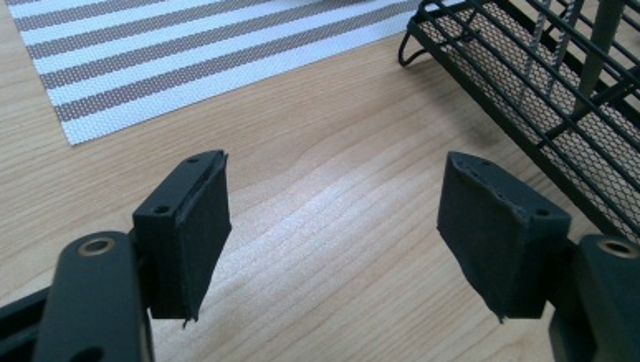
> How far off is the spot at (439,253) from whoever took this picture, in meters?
0.167
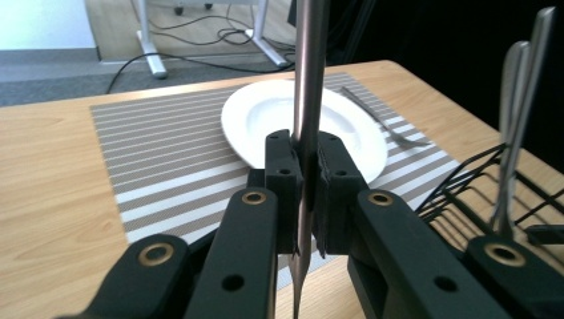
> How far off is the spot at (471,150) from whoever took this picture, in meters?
0.468
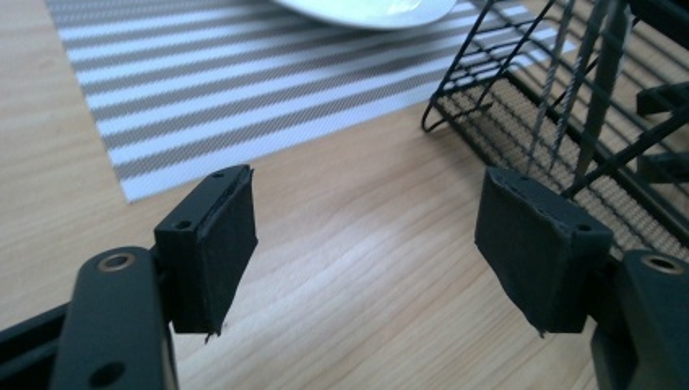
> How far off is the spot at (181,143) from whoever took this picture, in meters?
0.202
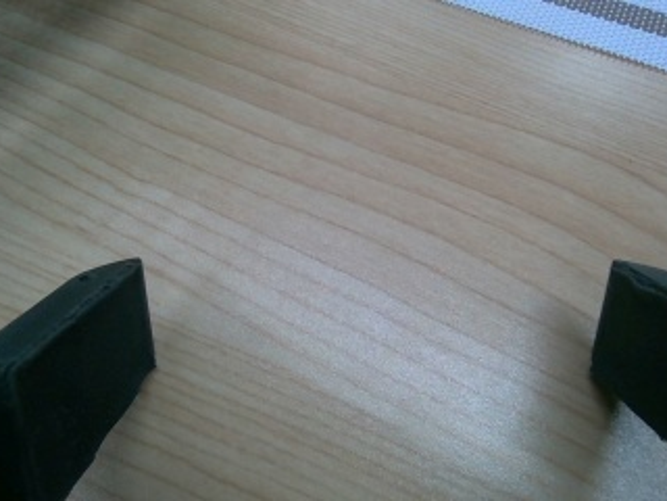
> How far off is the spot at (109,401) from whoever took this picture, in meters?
0.072
